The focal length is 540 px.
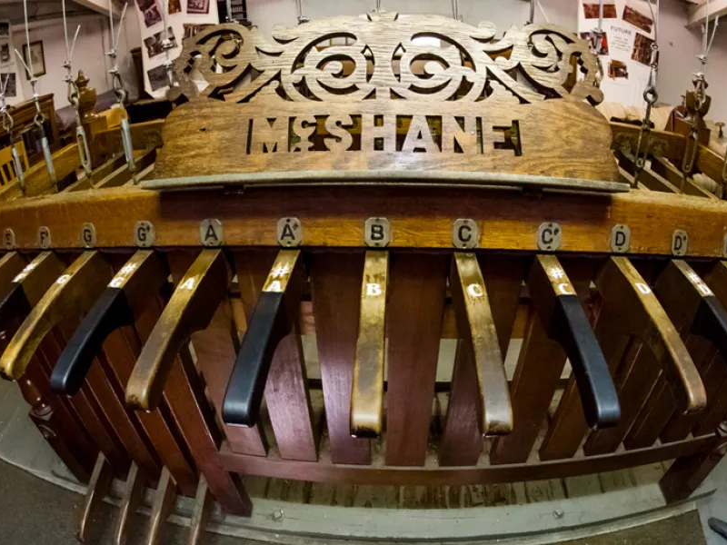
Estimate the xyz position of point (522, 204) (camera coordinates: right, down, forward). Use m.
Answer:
(0.26, -0.11, 0.89)

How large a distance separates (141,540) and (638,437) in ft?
4.84

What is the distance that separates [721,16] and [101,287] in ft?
12.3

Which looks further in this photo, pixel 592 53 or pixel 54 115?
pixel 54 115

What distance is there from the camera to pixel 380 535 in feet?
5.17

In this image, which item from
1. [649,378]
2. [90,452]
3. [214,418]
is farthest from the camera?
[90,452]

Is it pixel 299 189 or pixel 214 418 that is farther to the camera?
pixel 214 418

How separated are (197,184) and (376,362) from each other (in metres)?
0.42

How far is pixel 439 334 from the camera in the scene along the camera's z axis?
1076 mm

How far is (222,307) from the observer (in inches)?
43.0

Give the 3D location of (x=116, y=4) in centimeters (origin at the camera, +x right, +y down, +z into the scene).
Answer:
(-126, -137, 278)

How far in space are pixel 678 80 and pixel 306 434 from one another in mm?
3416

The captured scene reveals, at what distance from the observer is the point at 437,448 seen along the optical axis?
1.49m

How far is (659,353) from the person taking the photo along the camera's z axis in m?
0.80

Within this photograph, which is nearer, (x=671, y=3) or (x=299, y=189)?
(x=299, y=189)

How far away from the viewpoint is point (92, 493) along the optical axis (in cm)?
167

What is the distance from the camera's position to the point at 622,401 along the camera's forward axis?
4.10 feet

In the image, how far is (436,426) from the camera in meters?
1.60

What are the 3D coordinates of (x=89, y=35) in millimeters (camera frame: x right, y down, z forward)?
(-1602, -1386, 3195)

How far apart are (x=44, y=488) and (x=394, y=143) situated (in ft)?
5.69

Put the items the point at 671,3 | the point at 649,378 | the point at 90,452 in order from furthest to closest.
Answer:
the point at 671,3, the point at 90,452, the point at 649,378

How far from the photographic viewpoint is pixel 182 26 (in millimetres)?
2645

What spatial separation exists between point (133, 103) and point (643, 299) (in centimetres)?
327
